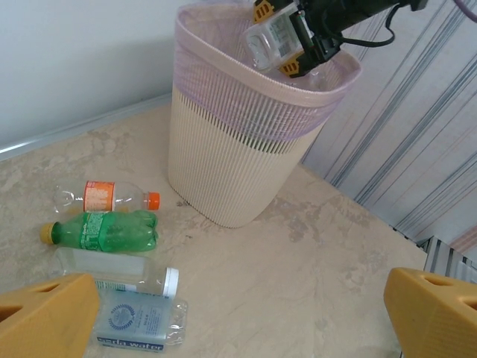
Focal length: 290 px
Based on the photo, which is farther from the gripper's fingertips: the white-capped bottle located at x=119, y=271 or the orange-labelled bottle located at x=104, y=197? The orange-labelled bottle
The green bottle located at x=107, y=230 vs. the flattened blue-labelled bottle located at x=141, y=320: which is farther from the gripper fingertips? The green bottle
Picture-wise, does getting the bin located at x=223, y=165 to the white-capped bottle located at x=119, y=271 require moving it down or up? Down
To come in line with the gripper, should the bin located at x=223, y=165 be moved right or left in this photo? Right
